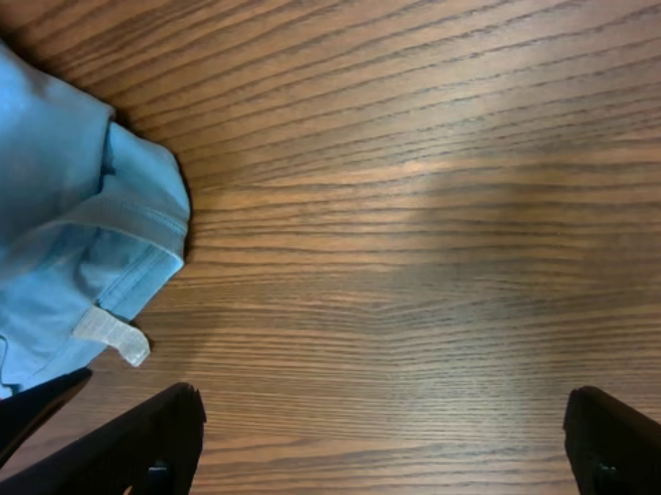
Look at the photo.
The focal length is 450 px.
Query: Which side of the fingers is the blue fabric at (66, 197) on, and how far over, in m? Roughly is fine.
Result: About 0.17 m left, I think.
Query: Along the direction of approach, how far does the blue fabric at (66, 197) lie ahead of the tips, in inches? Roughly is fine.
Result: 6 in forward.
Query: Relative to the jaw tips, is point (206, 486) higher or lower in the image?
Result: Point (206, 486) is lower in the image.
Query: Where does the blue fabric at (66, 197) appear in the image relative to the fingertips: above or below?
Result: The blue fabric at (66, 197) appears above the fingertips in the image.
